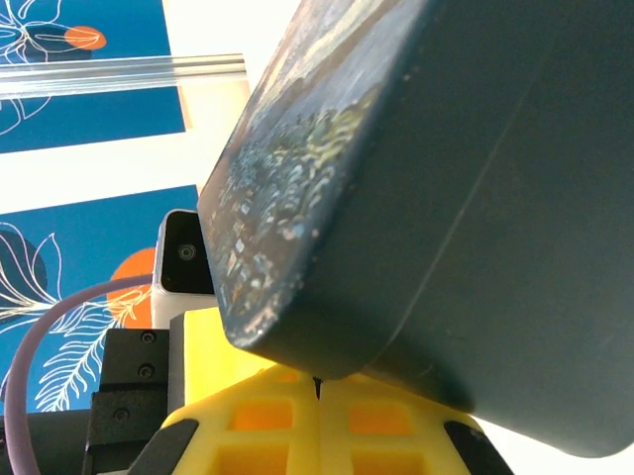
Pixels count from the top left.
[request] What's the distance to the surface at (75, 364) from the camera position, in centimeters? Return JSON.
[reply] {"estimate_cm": 65.5}
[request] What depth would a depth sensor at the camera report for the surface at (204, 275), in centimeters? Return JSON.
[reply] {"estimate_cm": 19.0}
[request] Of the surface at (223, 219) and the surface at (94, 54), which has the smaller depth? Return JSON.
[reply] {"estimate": "surface at (223, 219)"}
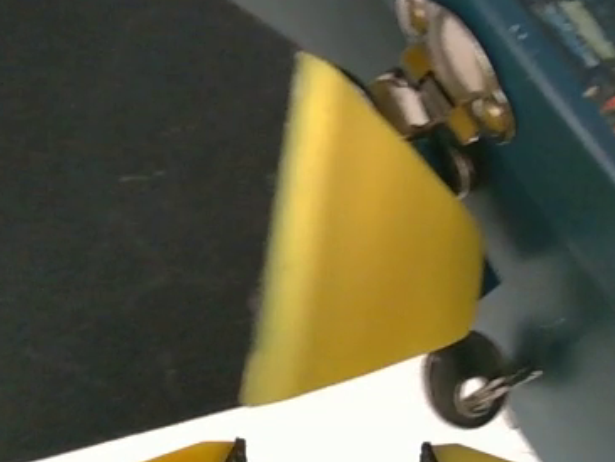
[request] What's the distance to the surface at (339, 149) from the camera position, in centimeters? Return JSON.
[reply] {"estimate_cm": 6.5}
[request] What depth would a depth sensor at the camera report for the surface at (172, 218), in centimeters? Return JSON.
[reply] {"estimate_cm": 6.1}
